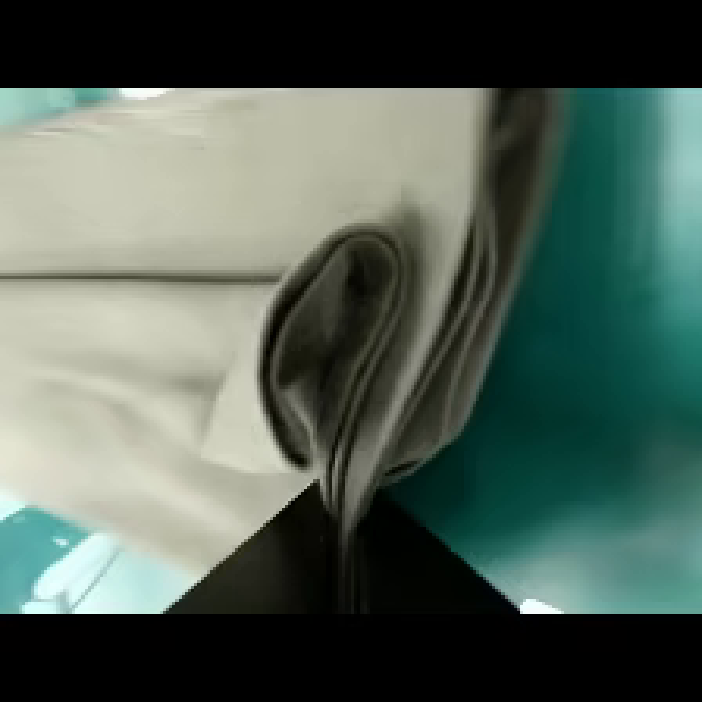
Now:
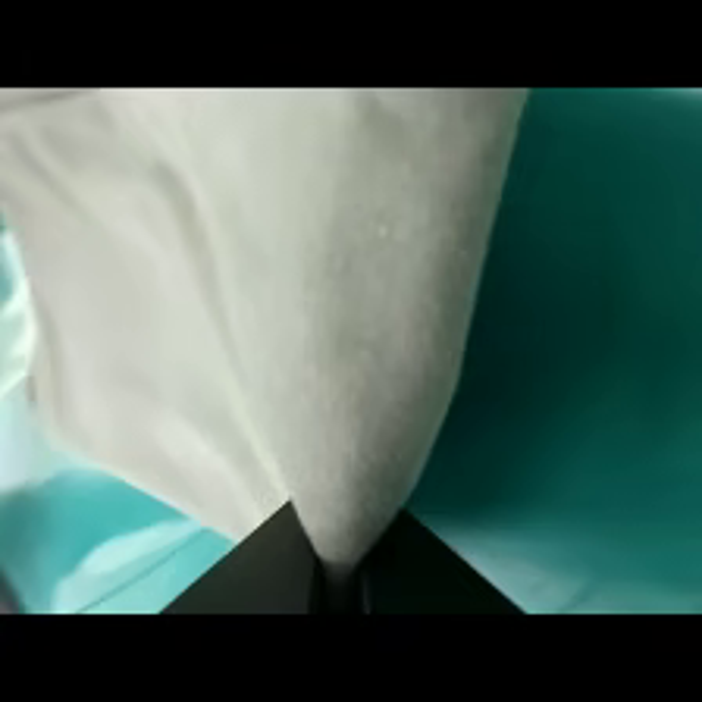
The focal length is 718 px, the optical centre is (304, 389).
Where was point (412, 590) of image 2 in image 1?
on the gripper
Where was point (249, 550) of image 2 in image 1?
on the gripper
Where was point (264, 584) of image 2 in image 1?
on the gripper
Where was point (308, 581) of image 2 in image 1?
on the gripper
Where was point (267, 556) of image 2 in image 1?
on the gripper
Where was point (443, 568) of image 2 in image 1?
on the gripper
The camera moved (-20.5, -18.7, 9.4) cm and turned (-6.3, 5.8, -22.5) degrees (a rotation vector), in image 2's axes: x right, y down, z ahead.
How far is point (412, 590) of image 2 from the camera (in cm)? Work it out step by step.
In image 1: it moves with the camera, so can't triangulate
Depth ≈ 11.3 cm
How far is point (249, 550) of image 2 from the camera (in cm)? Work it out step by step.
In image 1: it moves with the camera, so can't triangulate
Depth ≈ 12.6 cm
